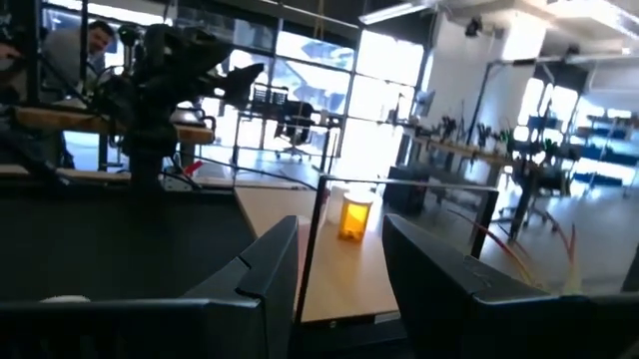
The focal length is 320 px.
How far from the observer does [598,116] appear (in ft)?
14.102

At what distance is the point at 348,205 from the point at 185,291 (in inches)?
9.69

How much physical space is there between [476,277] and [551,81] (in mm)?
5565

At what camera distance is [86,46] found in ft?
8.042

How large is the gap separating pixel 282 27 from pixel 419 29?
2.050 metres

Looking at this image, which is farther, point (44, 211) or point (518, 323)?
point (44, 211)

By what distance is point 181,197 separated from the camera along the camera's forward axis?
65.0 cm

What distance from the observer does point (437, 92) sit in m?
4.735

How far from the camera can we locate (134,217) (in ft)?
1.853

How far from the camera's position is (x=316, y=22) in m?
4.447

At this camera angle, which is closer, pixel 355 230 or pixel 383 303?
pixel 383 303

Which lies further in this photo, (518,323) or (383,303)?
(383,303)

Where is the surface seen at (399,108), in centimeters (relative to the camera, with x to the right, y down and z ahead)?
(118.4, -106.1, 478.8)

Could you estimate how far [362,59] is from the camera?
464.0 centimetres

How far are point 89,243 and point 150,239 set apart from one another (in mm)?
78

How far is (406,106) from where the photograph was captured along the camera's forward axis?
481.4cm

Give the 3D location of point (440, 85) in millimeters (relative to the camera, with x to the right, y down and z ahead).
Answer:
(1774, -1389, 4732)
